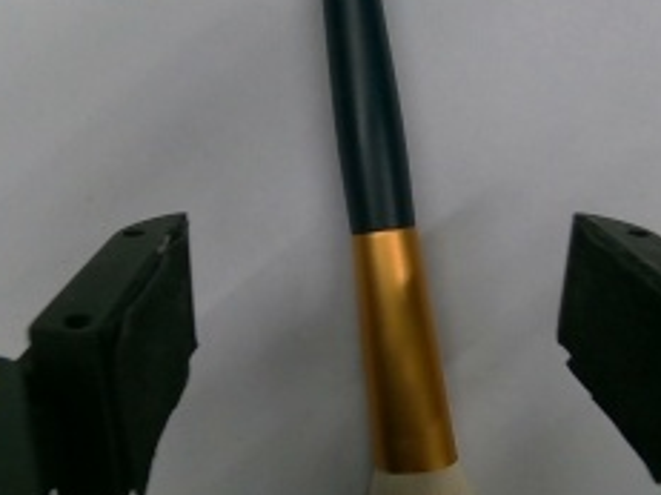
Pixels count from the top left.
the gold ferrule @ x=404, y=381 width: 0.014 meters.
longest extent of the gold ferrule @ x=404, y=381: 0.046 meters.
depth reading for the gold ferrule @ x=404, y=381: 0.117 meters.
